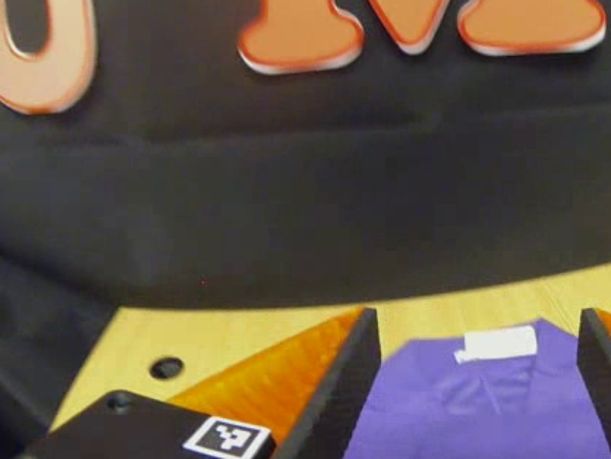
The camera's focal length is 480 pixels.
**Question:** What's the straight distance from the point at (261, 125) over to the point at (169, 170)? Use metres.
**Answer:** 0.148 meters.

**Question:** What's the z-distance of the point at (362, 430) from the camera? Use metres.
**Answer:** 0.499 meters.

**Question:** Give the depth of the point at (441, 192) relative to the camera. Use metres.
**Answer:** 0.547 meters.

